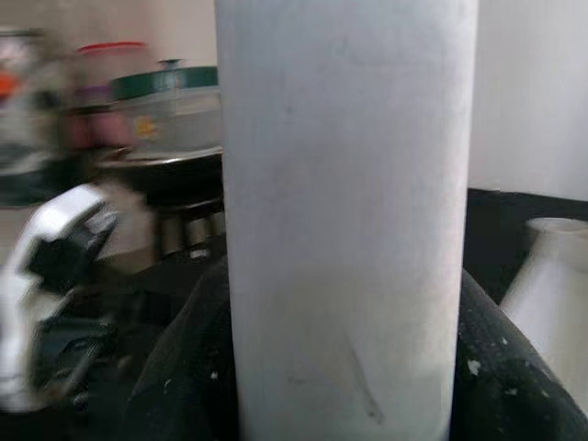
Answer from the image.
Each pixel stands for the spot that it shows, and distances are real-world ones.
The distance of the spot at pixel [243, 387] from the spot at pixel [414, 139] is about 47 mm.
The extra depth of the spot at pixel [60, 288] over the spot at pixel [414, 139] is 135 mm.
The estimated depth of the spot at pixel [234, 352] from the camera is 62 mm.
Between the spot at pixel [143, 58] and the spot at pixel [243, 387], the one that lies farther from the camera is the spot at pixel [143, 58].
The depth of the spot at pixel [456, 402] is 61 mm.
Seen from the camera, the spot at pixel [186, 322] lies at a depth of 66 mm.
